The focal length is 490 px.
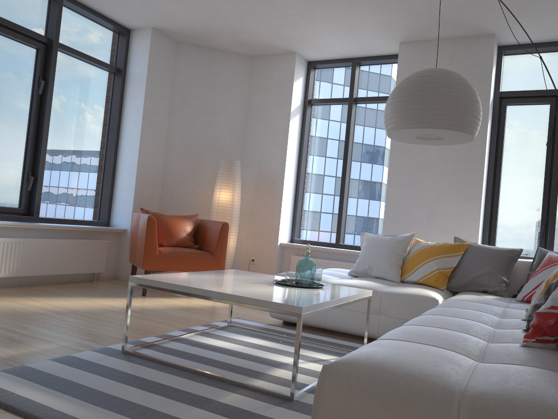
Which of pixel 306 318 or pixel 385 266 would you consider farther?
pixel 385 266

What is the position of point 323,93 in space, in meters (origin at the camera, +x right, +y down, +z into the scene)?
(0.59, -1.53, 6.45)

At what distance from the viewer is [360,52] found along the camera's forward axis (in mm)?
5943

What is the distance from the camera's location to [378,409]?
1.37m

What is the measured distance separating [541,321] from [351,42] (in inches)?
175

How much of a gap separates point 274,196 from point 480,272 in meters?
2.89

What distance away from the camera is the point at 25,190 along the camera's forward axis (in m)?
4.96

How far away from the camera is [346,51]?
5968 mm

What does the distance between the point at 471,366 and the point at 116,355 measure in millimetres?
1911

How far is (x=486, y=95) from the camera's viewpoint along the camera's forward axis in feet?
16.6

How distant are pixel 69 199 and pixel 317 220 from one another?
9.82 feet

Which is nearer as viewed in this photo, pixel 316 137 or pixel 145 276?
pixel 145 276

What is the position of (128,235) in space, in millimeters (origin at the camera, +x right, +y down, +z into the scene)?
(-1760, 309, 5704)

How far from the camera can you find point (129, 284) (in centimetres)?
277

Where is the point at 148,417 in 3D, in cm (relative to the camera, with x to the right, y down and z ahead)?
(-51, 81, 191)

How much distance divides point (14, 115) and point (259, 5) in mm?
2683

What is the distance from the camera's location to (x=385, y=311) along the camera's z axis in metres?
3.55

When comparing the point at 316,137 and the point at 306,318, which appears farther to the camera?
the point at 316,137

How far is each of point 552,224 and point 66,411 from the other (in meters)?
4.81

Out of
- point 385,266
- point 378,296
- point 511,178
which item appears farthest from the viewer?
point 511,178

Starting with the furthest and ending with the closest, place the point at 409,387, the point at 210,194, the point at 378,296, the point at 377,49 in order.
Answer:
the point at 210,194 → the point at 377,49 → the point at 378,296 → the point at 409,387

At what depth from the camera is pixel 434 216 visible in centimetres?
522

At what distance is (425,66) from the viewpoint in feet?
17.7
